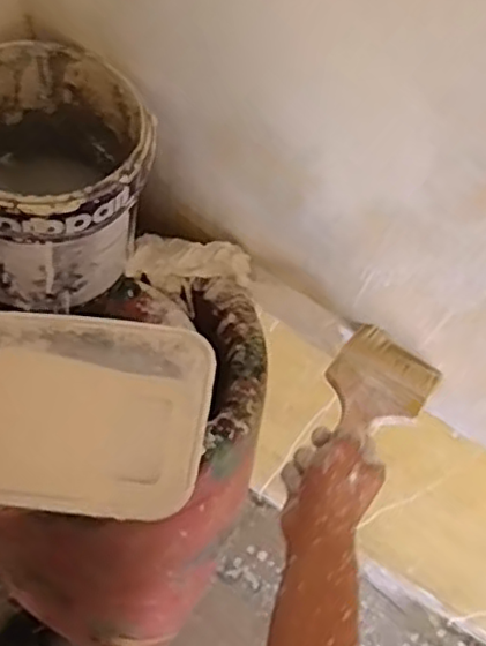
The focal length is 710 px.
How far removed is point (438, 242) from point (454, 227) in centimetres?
2.5

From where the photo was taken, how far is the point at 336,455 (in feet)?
1.86

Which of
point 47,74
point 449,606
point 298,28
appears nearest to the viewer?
point 298,28

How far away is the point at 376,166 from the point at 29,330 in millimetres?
277

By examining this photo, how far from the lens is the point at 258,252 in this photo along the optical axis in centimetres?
71.9

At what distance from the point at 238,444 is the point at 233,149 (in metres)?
0.26

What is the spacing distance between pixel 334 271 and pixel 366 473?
20.0 centimetres

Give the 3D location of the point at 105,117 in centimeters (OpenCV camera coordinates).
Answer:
(-12.8, -19.2, 64.8)

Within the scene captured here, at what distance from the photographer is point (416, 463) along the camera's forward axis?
88.5cm

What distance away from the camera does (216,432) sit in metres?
0.64

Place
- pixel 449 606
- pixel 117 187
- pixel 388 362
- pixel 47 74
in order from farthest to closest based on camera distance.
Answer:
pixel 449 606, pixel 388 362, pixel 47 74, pixel 117 187

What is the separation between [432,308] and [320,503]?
0.21 metres

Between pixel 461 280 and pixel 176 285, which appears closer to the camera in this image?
pixel 461 280

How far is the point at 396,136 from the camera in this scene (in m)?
0.50

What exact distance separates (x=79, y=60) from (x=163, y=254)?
201 mm

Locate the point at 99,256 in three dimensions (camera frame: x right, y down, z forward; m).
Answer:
(-0.127, -0.059, 0.622)

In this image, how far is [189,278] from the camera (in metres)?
0.73

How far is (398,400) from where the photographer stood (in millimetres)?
677

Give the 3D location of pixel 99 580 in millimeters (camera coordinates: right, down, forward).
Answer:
(-166, 297, 834)

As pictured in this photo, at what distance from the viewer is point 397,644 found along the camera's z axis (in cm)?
130.7

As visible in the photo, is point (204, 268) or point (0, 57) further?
point (204, 268)

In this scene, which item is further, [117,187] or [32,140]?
[32,140]

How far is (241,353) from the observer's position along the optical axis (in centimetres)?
68.5
